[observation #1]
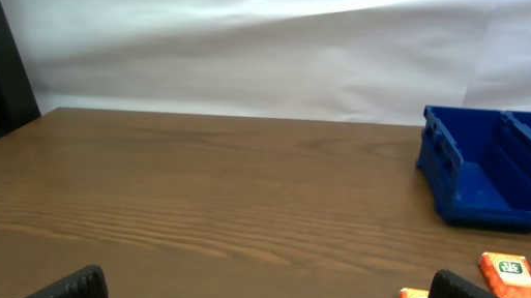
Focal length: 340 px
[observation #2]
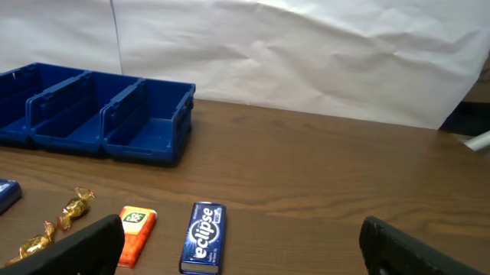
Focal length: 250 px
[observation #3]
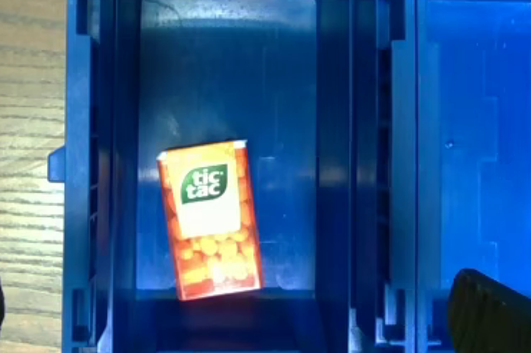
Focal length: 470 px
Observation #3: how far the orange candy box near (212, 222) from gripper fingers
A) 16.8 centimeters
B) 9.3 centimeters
B
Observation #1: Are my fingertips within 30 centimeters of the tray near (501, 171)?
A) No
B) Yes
A
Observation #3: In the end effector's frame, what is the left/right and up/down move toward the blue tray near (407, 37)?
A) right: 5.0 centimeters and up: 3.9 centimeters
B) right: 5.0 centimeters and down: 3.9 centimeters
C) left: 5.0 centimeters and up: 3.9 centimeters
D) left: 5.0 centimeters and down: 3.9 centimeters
A
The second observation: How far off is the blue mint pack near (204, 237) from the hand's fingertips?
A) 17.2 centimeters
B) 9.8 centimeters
A
